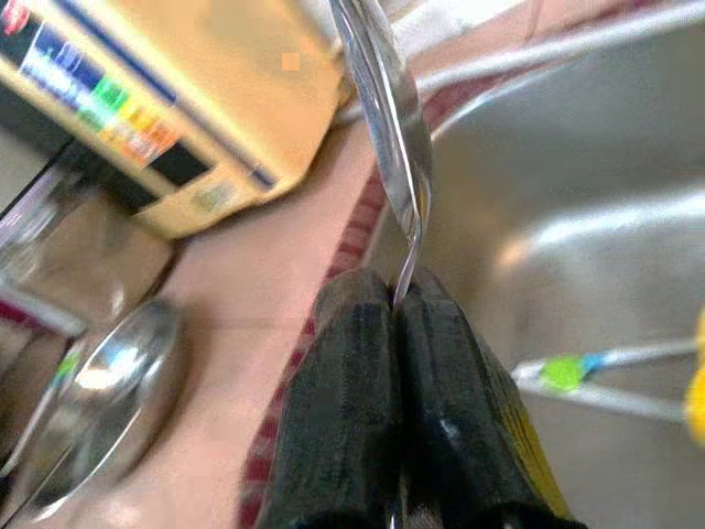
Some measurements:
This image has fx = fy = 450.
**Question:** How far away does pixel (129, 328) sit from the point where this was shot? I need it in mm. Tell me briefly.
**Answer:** Maybe 376 mm.

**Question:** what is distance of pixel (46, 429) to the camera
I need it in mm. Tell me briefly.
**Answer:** Close to 357 mm.

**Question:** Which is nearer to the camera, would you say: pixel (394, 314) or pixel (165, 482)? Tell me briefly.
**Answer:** Pretty sure it's pixel (394, 314).

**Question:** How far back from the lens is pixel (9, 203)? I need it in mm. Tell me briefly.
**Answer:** Pixel (9, 203) sits about 393 mm away.

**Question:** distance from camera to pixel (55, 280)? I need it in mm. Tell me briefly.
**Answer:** 392 mm or so.

